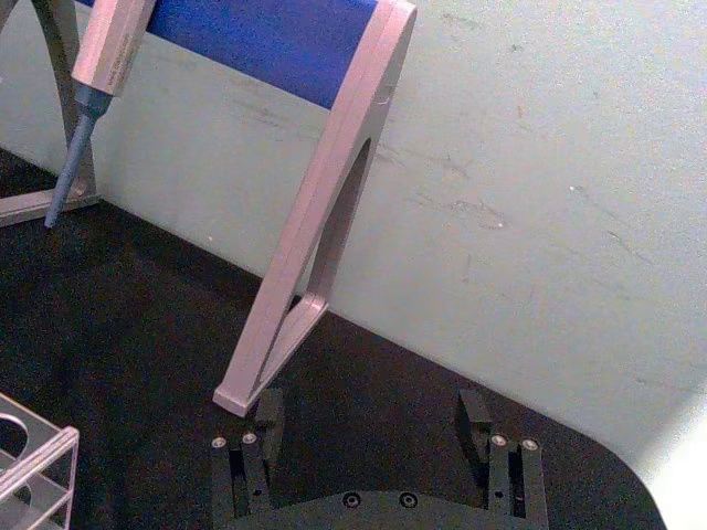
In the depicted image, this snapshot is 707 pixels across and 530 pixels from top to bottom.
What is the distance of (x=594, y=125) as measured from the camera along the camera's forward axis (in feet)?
1.112

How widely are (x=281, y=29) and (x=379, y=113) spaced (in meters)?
0.078

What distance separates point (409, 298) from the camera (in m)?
0.431

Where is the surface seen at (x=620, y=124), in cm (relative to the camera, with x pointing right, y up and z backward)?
(20.9, 11.0, -33.4)

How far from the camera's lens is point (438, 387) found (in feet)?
1.327

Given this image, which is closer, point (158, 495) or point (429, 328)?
point (158, 495)

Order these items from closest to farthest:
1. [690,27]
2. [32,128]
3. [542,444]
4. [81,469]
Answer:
[81,469] < [690,27] < [542,444] < [32,128]

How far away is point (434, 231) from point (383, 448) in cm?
19.3

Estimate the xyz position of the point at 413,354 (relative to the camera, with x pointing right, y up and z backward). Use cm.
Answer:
(6.3, -8.9, -43.4)

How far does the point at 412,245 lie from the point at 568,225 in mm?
135

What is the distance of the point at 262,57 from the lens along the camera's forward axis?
10.53 inches

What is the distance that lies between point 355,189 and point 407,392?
183mm

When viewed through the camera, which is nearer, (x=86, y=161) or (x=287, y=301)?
(x=287, y=301)

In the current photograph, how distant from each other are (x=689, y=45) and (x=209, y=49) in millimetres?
333

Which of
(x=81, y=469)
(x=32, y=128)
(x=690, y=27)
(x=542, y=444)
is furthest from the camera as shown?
(x=32, y=128)

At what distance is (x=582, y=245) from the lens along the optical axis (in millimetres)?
372

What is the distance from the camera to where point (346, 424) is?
12.90 inches

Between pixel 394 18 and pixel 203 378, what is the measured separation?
26.9 cm

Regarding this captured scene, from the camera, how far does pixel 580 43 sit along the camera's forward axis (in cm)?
32.3

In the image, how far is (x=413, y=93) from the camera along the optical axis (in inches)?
14.41

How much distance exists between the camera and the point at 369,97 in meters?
0.252

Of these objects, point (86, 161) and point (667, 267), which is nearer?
point (667, 267)

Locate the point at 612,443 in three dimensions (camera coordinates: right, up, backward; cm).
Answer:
(25.9, -17.6, -42.6)
